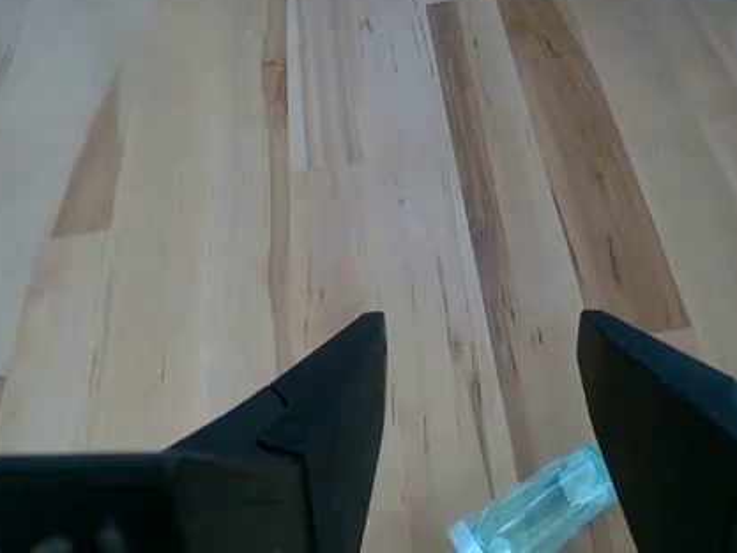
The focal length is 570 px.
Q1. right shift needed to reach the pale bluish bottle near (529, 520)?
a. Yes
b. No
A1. a

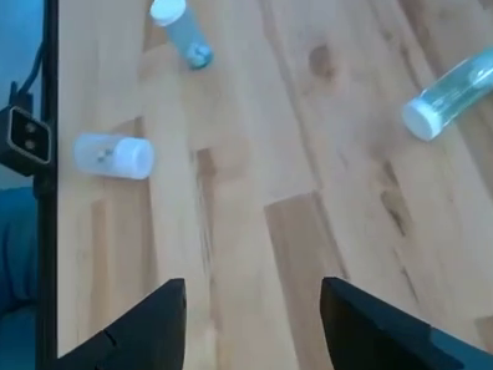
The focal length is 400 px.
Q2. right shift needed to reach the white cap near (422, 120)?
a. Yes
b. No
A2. a

